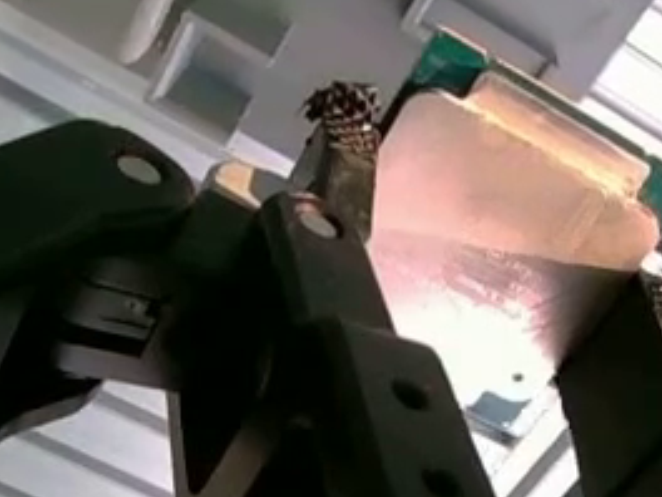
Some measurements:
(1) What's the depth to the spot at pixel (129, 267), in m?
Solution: 0.103 m.
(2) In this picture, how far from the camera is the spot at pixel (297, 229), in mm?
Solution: 109 mm.
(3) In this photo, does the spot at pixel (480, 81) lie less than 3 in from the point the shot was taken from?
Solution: No.
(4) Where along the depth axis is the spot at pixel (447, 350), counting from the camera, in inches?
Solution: 5.9 in.
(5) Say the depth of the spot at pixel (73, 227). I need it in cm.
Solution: 9.6 cm.
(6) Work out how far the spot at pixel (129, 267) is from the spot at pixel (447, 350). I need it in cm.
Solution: 6.2 cm.
